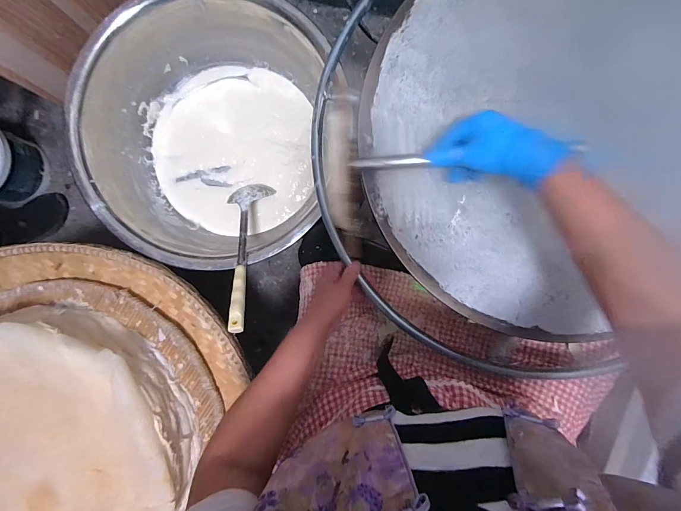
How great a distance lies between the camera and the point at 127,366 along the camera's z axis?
556 mm

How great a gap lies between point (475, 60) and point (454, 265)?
291 millimetres

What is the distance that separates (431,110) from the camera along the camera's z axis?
46.5 centimetres

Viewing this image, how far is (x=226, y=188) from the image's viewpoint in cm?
79.1

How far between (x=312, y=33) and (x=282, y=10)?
0.068 metres

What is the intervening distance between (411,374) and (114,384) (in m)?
0.489

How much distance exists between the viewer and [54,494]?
1.877 ft

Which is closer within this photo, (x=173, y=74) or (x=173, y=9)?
(x=173, y=9)

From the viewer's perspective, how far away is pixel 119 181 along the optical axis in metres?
0.705

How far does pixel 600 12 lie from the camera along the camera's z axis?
0.467 m

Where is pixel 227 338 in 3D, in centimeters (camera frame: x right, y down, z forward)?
(-21.3, 15.7, 62.1)

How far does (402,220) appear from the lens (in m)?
0.471

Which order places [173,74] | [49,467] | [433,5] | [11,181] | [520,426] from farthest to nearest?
[11,181] → [173,74] → [49,467] → [433,5] → [520,426]

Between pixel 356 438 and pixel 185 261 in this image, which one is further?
pixel 185 261

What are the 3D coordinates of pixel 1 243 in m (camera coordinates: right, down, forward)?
(-0.961, -0.033, 0.934)

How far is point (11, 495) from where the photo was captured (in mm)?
567

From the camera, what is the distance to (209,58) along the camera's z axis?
0.766 metres

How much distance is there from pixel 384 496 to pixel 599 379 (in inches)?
19.27

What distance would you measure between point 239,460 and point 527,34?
657mm

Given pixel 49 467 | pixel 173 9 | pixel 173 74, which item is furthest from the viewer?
pixel 173 74

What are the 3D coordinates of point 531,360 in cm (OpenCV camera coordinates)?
(33.6, 18.6, 58.0)

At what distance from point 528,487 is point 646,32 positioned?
0.615 meters

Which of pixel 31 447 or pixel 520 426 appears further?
pixel 31 447
